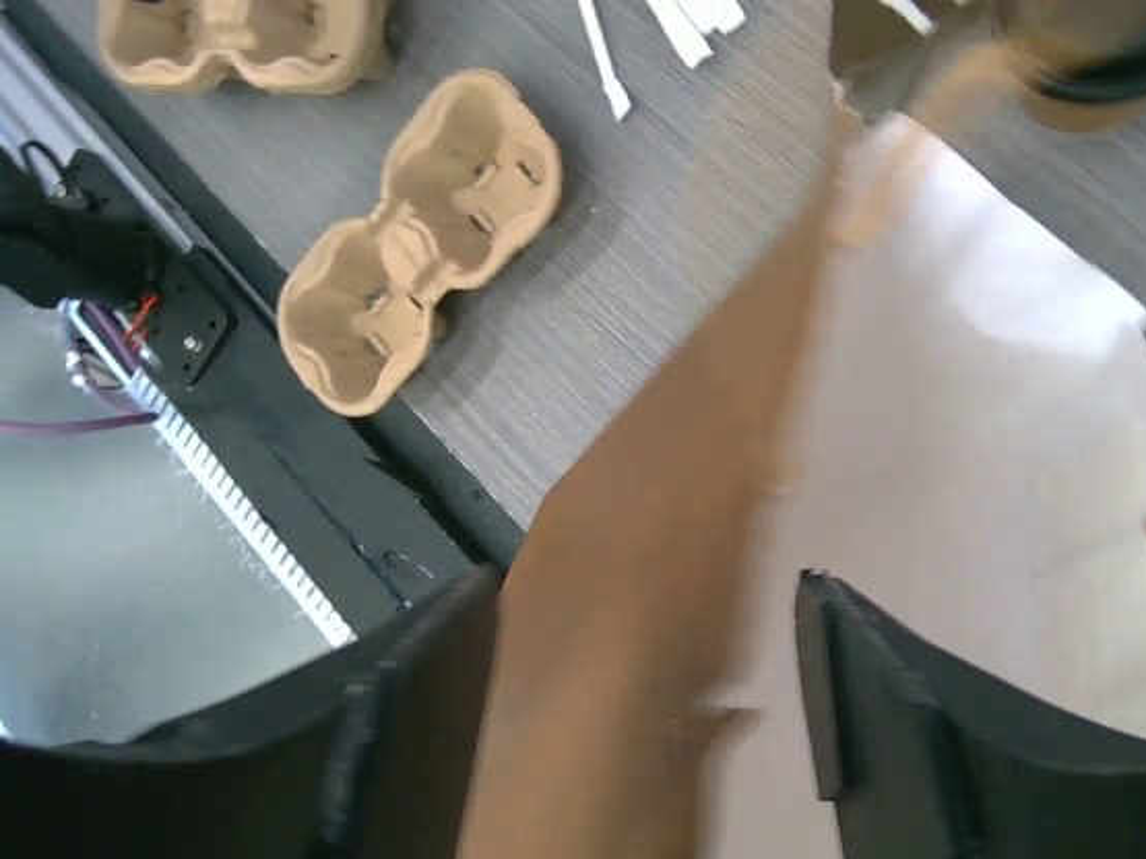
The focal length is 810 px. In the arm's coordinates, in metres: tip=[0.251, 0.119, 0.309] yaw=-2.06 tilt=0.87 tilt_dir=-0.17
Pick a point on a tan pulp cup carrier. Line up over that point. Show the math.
Tan pulp cup carrier: at (475, 176)
Spot straight below the gripper: (851, 499)
Gap right in the image: about -0.226 m
Gap up in the image: about 0.189 m
Image right, in the arm's axes = (cos(yaw), sin(yaw)) = (cos(-2.06), sin(-2.06)) = (-0.470, -0.883)
Image up, in the arm's axes = (-sin(yaw), cos(yaw)) = (0.883, -0.470)
Move = gap right * image right + gap up * image up = -0.226 * (-0.470, -0.883) + 0.189 * (0.883, -0.470) = (0.273, 0.111) m
Target = tip + move = (0.251, 0.119) + (0.273, 0.111) = (0.524, 0.230) m
Distance to move = sqrt(0.273^2 + 0.111^2) = 0.295 m
Lined up to begin with (within 0.02 m)? 0.295 >= 0.02, so no
